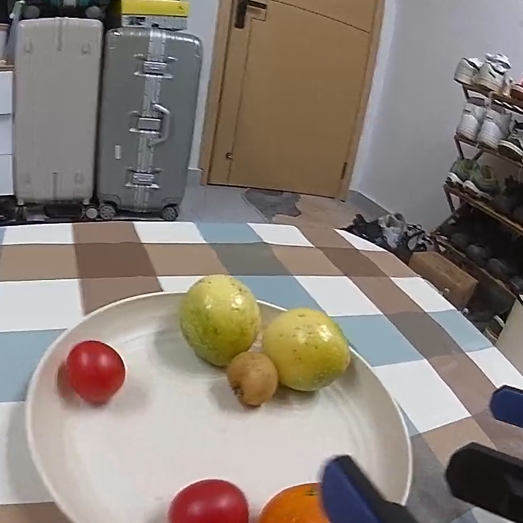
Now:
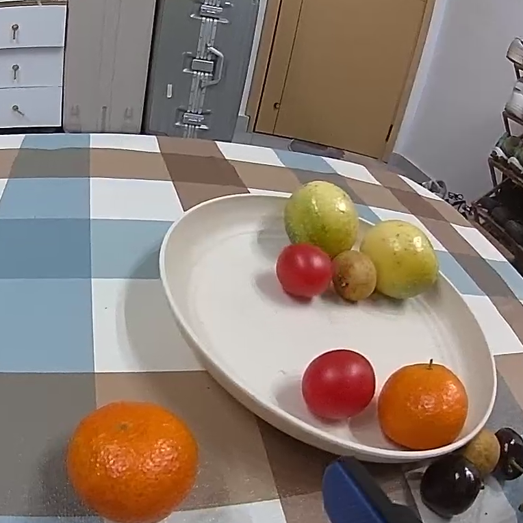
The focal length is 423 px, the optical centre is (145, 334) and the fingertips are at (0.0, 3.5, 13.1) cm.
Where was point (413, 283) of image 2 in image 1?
[319, 376]
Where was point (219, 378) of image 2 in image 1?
[70, 522]
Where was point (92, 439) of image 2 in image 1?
out of view
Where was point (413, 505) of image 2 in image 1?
out of view
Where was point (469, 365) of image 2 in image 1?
[384, 459]
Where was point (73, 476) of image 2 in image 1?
out of view
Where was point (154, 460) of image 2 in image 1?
out of view
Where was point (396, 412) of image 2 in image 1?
out of view
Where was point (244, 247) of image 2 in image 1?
[138, 353]
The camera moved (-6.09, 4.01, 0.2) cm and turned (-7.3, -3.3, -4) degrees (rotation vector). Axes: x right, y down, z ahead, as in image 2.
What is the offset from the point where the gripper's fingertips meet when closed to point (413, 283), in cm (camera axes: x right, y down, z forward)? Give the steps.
In image 1: (319, 376)
Lens distortion: too large to triangulate
Estimated depth ≈ 25.5 cm
Right of the camera ≈ 19.1 cm
Down from the camera ≈ -3.6 cm
Offset = (right, down, depth) − fingertips = (19.1, -3.6, 25.5) − (0.0, 3.5, 13.1) = (19.1, -7.1, 12.4) cm
Would closing now pinch that exact spot? no
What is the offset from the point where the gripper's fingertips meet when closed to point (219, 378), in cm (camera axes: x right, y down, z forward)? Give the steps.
In image 1: (70, 522)
Lens distortion: noticeable, but triangulation still works here
Without the rotation = (70, 522) rotated by (7.3, 3.3, 4) degrees = (87, 455)
Disparity in x = 87 − 219 = -132 px
Pixels from centre = 87 − 145 = -58 px
Depth = (focal length × move right − pixels from centre × move ahead) ÷ disparity = (423 × (-6.09) − (-58) × 0.2) ÷ (-132) = (-2576.07 − (-11.6)) ÷ (-132) = -2564.47 ÷ (-132) = 19.4 cm
Right of the camera = (x − centre x) × depth ÷ focal length = (219 − 145) × 19.4 ÷ 423 = 3.4 cm
Down from the camera = (y − centre y) × depth ÷ focal length = (378 − 334) × 19.4 ÷ 423 = 2.0 cm
Offset = (right, down, depth) − fingertips = (3.4, 2.0, 19.4) − (0.0, 3.5, 13.1) = (3.4, -1.5, 6.3) cm
Would closing now pinch that exact spot? no
